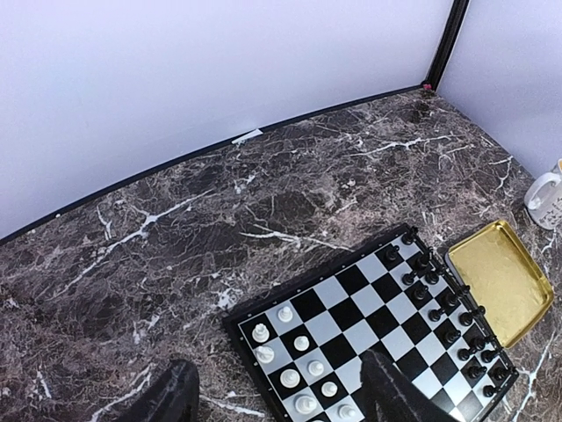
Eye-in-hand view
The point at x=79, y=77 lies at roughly 31.1 cm from the camera.
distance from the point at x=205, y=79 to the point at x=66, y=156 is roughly 24.6 cm
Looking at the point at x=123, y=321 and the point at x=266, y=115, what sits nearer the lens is the point at x=123, y=321.
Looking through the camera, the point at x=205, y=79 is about 42.6 cm away.
